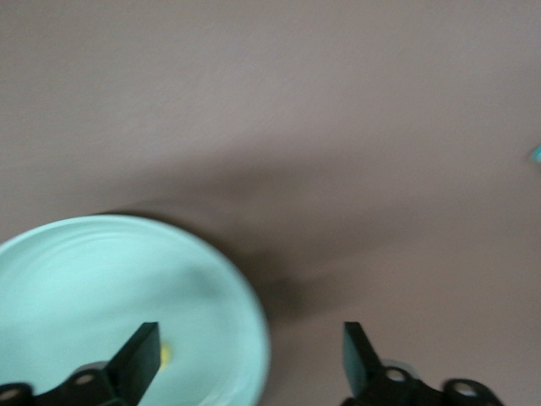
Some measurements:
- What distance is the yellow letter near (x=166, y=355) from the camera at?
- 9.1 inches
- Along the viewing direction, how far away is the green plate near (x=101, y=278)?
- 8.5 inches
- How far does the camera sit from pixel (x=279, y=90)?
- 8.5 inches
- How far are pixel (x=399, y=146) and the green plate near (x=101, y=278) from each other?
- 8.8 inches
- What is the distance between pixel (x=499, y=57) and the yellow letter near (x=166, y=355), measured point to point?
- 12.5 inches
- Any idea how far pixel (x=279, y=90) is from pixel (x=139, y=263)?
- 5.8 inches
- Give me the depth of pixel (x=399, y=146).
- 9.2 inches
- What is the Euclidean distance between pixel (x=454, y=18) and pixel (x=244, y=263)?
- 8.8 inches
